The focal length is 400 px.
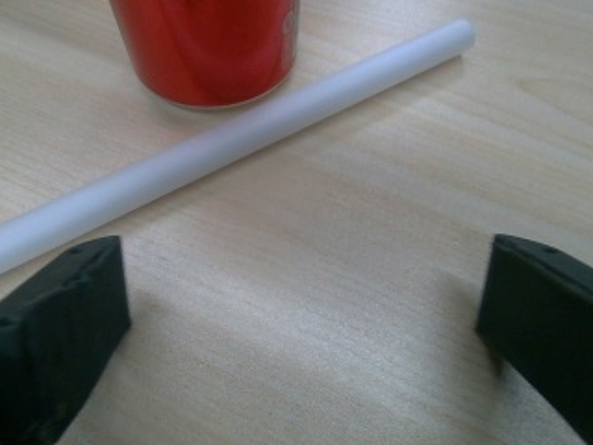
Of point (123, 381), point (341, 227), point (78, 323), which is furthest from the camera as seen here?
point (341, 227)

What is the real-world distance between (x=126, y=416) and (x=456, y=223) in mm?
98

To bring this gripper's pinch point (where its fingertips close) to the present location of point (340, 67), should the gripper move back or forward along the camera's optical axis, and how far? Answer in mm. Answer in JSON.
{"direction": "forward", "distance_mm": 32}

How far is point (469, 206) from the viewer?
0.395ft

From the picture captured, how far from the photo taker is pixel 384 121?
0.134 meters

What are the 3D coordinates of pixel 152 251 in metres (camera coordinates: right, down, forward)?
(-0.039, 0.008, 0.107)

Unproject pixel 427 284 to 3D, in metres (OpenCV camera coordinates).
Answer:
(0.034, 0.016, 0.108)

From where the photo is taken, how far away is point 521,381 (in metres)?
0.098

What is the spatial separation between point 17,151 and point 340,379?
0.117 m

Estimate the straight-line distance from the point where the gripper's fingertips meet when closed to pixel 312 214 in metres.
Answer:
0.010

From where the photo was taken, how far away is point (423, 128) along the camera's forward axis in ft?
0.437

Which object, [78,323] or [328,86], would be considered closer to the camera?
[78,323]

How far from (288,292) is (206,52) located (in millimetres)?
70

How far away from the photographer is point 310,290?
4.13 inches

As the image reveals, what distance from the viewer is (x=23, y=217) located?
0.103 meters

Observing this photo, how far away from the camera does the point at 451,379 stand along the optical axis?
97mm

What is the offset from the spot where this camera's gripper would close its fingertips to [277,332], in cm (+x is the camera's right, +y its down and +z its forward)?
(-0.5, 2.1, -1.4)

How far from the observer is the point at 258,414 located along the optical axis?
90 mm

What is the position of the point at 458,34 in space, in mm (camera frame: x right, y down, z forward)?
(55, -65, 142)

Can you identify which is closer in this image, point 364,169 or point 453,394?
point 453,394

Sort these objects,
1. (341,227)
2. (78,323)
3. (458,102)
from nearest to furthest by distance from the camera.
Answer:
(78,323) < (341,227) < (458,102)

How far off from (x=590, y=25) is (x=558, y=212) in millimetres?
92

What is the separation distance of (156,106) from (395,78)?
0.263ft

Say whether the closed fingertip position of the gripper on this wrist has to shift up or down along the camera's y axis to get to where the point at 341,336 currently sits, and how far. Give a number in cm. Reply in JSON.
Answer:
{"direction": "down", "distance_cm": 2.1}

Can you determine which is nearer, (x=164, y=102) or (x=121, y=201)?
(x=121, y=201)

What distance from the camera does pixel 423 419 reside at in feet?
0.303

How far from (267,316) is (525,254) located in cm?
5.7
